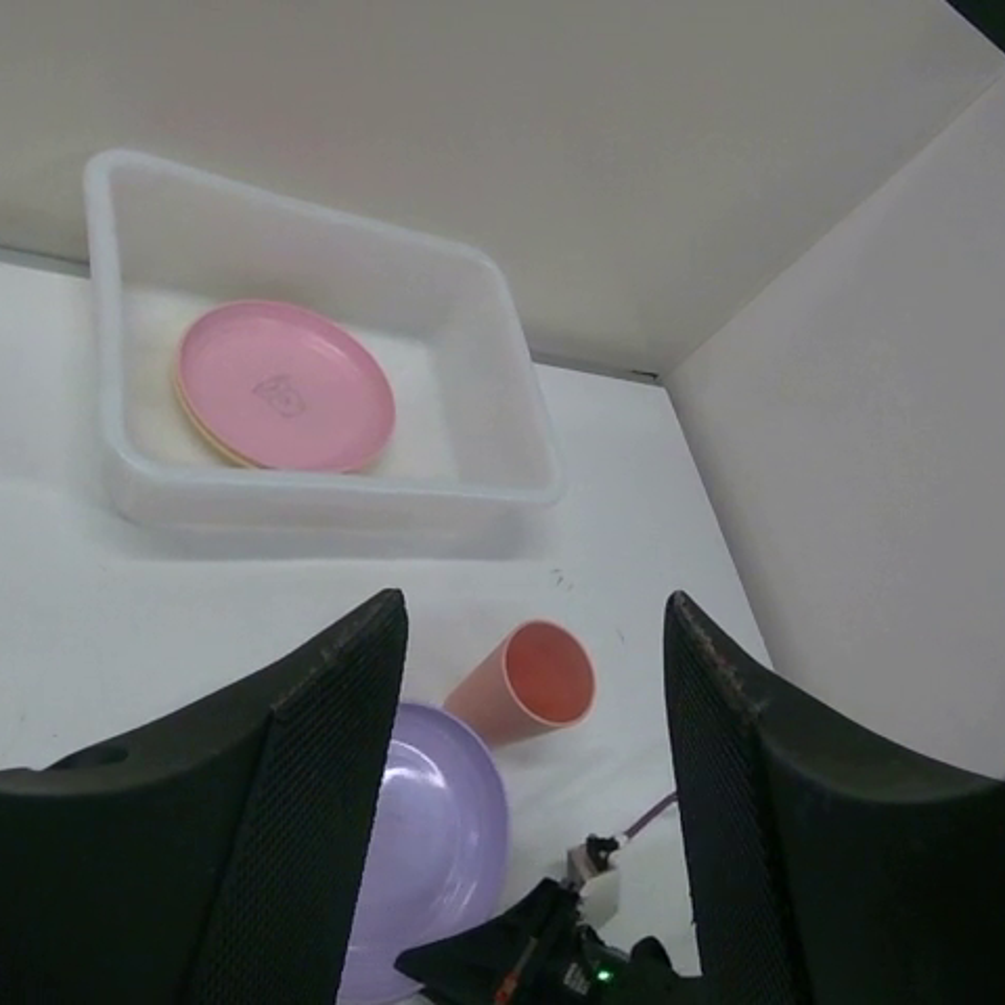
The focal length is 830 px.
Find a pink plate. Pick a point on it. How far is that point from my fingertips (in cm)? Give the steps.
Where the fingertips would meet: at (529, 602), depth: about 14.9 cm
Pink plate: at (281, 388), depth: about 76.2 cm
Ahead = object depth - fingertip depth = 76.2 - 14.9 = 61.3 cm
Right of the fingertips: about -25.6 cm
Down from the fingertips: about -13.0 cm
Distance = sqrt(ahead^2 + right^2 + down^2) = sqrt(61.3^2 + (-25.6)^2 + (-13.0)^2) = 67.7 cm
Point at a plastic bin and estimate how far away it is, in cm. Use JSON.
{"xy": [183, 239], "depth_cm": 71.8}
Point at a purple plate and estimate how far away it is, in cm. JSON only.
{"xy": [434, 869], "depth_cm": 62.7}
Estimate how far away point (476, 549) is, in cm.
83.0
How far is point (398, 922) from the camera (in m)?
0.598
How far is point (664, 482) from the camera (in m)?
1.066
